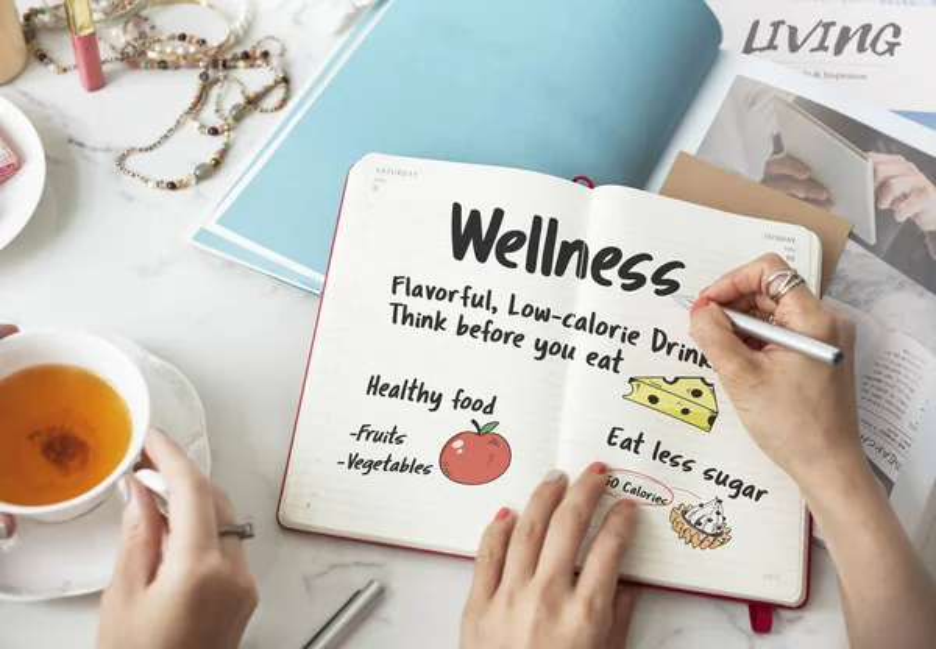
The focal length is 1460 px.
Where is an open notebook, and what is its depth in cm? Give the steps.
Location: (537, 375)
Opposite edges: (326, 295), (804, 506)
Span in pixels = √((804 - 326)² + (506 - 295)²) = 522 px
Physical span ≈ 27.5 cm
Distance from the camera = focal length × physical span / span in pixels = 1460 × 27.5 / 522 = 76.9 cm
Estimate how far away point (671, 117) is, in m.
0.878
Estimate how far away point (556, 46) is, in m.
0.873
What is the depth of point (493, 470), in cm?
75.5
